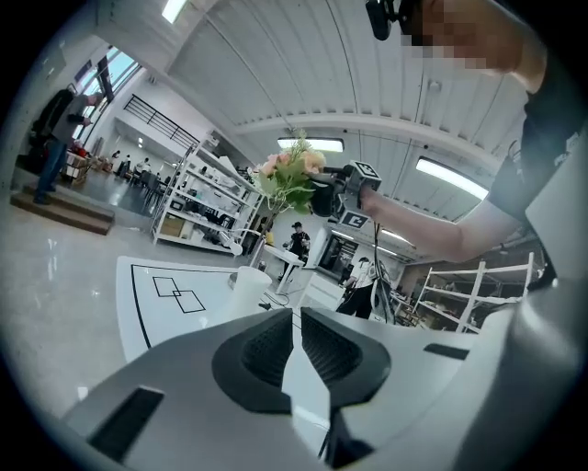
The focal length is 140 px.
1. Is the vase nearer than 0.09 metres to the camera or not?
no
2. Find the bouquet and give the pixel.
(x=288, y=174)
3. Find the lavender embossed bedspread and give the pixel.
not in this picture
